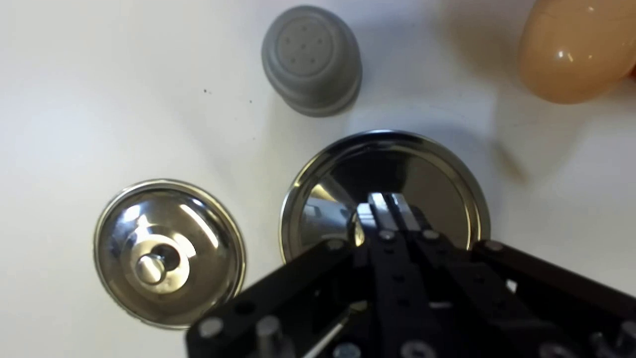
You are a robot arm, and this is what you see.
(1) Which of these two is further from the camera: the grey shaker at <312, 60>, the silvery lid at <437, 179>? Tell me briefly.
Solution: The silvery lid, I'd say.
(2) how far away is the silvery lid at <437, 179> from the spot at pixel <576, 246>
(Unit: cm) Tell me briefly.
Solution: It comes to 8.7 centimeters.
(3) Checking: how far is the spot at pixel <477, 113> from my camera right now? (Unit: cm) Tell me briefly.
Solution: About 18.6 centimeters from the camera.
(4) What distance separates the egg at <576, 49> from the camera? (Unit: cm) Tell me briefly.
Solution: Depth: 14.5 centimeters.
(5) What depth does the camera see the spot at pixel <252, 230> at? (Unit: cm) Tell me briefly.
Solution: Roughly 21.3 centimeters.
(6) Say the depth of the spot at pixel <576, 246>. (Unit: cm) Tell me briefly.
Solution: The depth is 19.6 centimeters.
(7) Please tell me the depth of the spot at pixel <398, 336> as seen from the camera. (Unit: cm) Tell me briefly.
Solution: It's 7.7 centimeters away.
